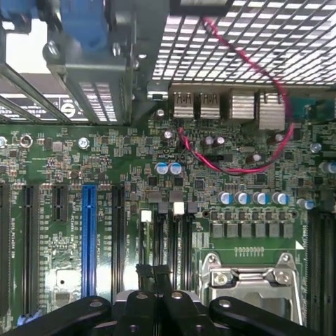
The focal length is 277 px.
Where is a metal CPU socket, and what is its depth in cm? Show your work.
Pixel: (249, 276)
Endpoints: (199, 288), (299, 288)
Size in pixels = 299 - 199 = 100 px
Actual size ≈ 7.4 cm
Distance from the camera = focal length · actual size / size in pixels = 277 · 7.4 / 100 = 20.5 cm
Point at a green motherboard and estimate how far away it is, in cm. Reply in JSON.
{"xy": [127, 167], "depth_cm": 20.0}
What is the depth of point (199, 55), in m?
0.128
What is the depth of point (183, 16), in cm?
7.4
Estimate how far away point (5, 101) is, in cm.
13.9
